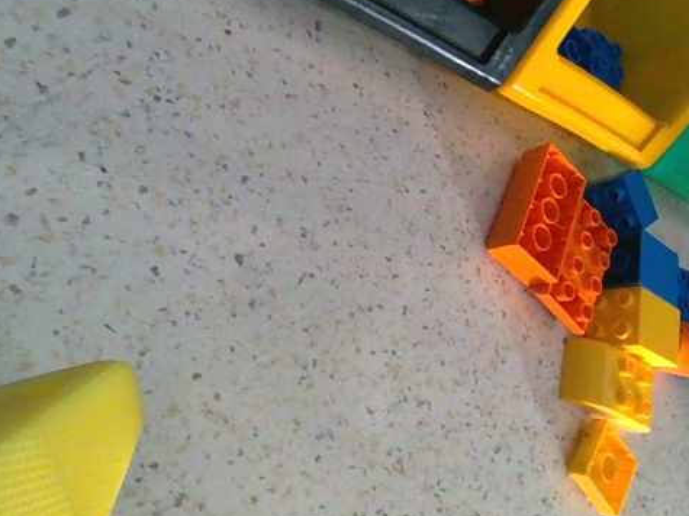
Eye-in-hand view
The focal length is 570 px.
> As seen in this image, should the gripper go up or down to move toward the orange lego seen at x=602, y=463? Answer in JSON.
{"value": "down"}
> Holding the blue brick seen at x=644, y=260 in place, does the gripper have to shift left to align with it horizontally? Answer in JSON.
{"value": false}
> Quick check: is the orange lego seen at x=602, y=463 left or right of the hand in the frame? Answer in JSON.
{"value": "right"}
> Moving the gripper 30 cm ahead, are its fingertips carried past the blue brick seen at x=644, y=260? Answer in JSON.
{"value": true}
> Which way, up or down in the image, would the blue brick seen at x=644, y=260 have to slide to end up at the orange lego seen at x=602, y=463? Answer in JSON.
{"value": "down"}
